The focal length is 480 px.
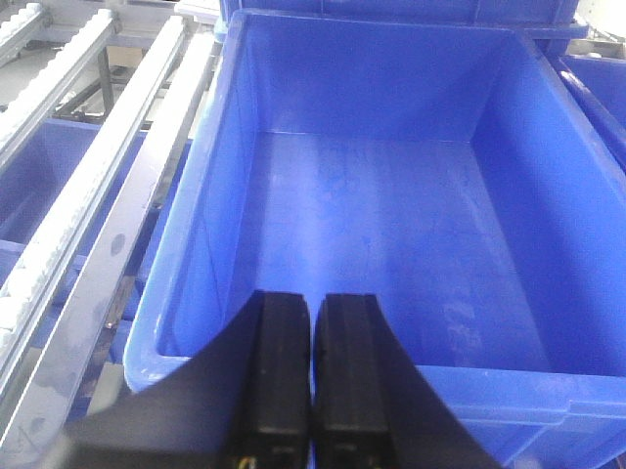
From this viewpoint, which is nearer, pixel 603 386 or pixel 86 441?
pixel 86 441

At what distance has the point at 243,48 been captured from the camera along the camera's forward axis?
1.788ft

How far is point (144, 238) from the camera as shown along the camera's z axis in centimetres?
51.3

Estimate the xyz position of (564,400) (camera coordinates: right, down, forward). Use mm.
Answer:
(139, 100, 255)

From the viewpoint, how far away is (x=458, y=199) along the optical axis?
0.60 meters

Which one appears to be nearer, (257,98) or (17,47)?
(257,98)

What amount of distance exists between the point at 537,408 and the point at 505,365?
0.662ft

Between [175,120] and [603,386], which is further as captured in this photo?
[175,120]

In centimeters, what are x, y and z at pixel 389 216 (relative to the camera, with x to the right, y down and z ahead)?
(10.6, 0.6, 57.4)

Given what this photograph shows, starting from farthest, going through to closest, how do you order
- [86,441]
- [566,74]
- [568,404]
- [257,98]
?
[257,98] → [566,74] → [568,404] → [86,441]

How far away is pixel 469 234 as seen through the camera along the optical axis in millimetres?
558

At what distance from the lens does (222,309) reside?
0.45m

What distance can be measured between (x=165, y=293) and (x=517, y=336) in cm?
34.4

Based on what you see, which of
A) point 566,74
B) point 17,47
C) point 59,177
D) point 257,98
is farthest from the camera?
point 59,177

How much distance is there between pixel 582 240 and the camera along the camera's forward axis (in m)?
0.41

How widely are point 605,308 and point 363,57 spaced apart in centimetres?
38.2

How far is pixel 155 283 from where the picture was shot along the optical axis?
28.9 cm

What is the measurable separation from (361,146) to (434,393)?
600 mm

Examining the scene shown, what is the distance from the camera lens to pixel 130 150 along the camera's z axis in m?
0.73

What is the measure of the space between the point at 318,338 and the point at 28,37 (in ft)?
3.67

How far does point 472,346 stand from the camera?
0.45 metres

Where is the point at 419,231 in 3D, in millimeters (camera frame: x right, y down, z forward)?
(137, 23, 559)
